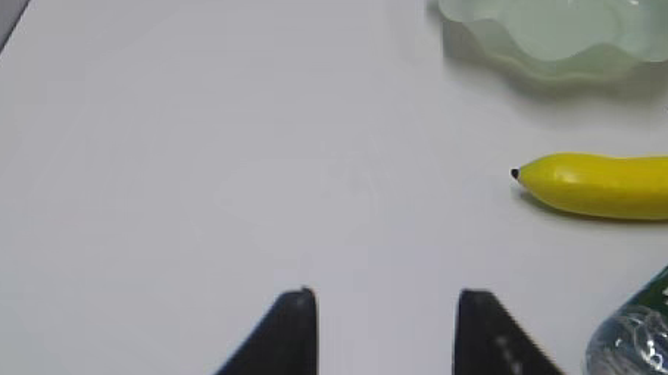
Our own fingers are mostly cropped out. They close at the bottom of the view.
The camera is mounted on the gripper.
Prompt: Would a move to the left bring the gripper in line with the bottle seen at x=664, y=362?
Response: no

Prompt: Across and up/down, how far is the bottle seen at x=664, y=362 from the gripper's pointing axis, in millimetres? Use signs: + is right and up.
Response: 116, -112

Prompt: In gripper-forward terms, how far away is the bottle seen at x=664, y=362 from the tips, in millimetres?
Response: 146

